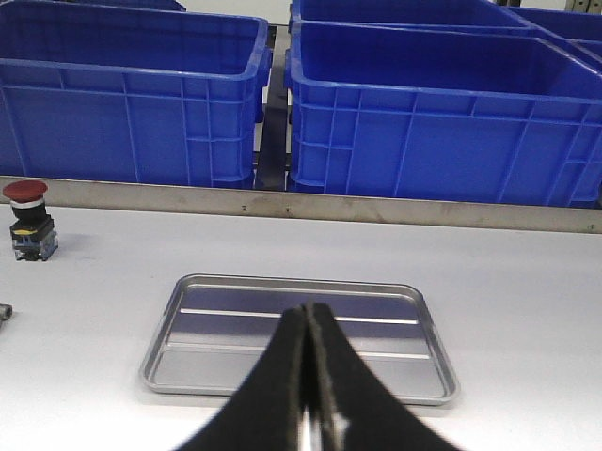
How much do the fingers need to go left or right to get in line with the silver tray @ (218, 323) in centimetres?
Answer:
7.4 centimeters left
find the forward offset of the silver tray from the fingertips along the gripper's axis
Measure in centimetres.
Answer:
roughly 24.8 centimeters
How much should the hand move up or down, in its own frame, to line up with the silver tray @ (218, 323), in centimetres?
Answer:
16.0 centimeters down
